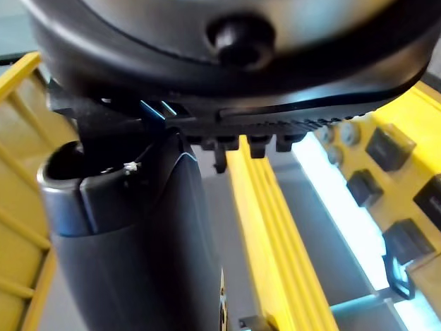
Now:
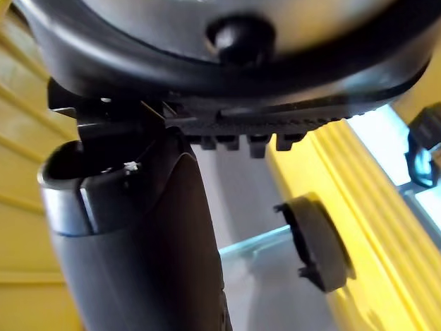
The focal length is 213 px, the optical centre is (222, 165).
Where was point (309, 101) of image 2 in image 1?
on the gripper
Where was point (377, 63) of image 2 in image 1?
on the gripper
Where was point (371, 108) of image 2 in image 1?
on the gripper
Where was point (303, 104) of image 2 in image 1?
on the gripper
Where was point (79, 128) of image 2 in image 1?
on the gripper
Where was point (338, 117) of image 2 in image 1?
on the gripper
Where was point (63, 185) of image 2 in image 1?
on the gripper
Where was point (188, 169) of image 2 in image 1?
on the gripper
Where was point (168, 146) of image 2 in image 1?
on the gripper
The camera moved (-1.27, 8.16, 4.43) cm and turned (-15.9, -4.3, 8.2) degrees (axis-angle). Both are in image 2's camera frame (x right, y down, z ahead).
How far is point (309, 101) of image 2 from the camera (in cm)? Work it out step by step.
In image 1: it moves with the camera, so can't triangulate
Depth ~ 6.6 cm
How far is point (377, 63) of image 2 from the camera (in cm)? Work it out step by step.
In image 1: it moves with the camera, so can't triangulate
Depth ~ 5.8 cm
